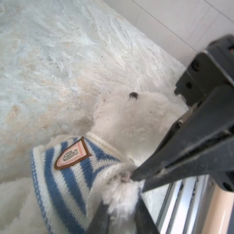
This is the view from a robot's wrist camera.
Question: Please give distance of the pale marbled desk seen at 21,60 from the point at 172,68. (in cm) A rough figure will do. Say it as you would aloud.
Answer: Forty-seven centimetres

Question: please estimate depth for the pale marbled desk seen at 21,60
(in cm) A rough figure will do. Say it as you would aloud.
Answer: Thirty-one centimetres

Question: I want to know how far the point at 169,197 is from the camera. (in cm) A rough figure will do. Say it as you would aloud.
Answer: Twenty-five centimetres

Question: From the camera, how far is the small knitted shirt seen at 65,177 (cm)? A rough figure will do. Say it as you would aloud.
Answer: Eleven centimetres

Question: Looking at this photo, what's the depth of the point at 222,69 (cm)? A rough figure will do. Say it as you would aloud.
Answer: Eight centimetres

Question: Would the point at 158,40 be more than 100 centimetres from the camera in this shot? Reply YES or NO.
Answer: NO

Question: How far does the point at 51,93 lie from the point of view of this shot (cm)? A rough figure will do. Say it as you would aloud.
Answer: Twenty-nine centimetres

